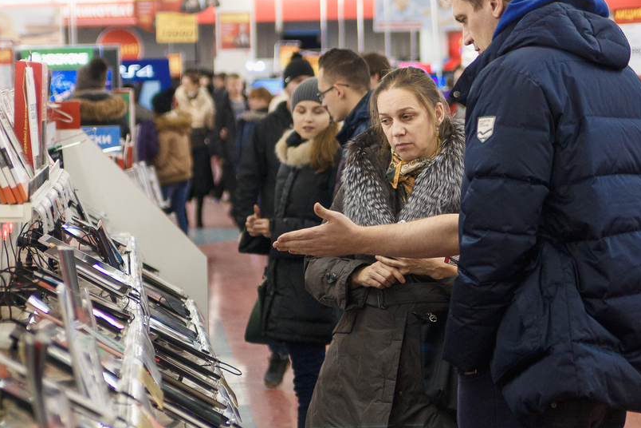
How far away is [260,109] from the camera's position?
961 centimetres

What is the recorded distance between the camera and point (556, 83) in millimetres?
1748

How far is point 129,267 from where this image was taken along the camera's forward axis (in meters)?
2.90

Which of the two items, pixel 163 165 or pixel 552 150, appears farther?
pixel 163 165

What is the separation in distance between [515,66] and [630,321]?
0.53 metres

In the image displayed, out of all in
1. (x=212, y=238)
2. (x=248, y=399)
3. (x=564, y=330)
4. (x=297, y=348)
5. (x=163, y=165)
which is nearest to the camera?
(x=564, y=330)

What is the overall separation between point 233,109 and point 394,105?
10705mm

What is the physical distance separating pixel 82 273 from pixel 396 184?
2.79 feet

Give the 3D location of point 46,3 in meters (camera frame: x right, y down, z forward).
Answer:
(-6.86, -5.27, 23.08)

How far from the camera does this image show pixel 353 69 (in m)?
3.37

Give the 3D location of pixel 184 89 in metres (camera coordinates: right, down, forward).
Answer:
(-1.74, -1.60, 11.76)

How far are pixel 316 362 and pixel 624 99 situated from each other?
6.69 feet

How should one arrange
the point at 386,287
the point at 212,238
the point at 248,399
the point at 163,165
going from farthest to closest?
the point at 212,238, the point at 163,165, the point at 248,399, the point at 386,287

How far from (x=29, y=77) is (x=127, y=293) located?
2.02ft

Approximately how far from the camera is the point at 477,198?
5.78ft

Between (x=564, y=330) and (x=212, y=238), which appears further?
(x=212, y=238)

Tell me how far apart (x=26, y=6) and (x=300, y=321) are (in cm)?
1869

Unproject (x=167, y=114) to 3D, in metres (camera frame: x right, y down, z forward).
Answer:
(-1.49, -0.97, 8.99)

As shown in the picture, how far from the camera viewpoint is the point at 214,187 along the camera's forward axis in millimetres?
11844

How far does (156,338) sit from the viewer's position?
2.46 m

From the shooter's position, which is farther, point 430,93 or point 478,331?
point 430,93

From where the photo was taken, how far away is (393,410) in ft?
7.89

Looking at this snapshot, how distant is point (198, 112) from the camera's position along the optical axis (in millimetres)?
11644
